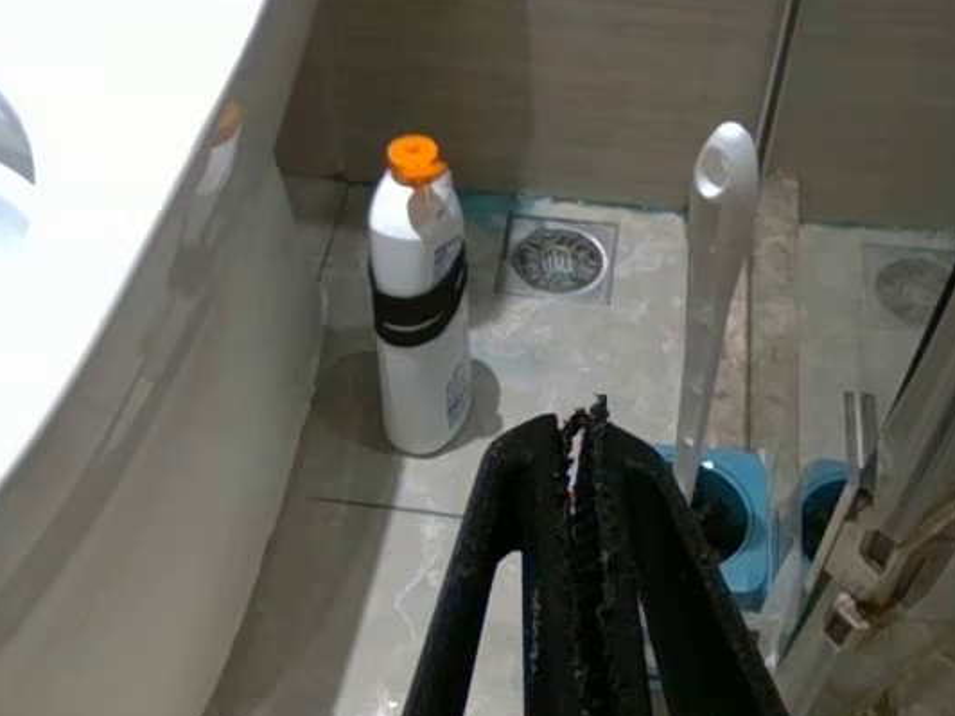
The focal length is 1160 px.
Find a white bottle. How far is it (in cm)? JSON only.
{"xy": [419, 295], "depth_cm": 77.4}
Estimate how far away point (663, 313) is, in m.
0.993
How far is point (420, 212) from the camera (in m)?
0.727
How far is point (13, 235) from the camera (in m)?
0.609
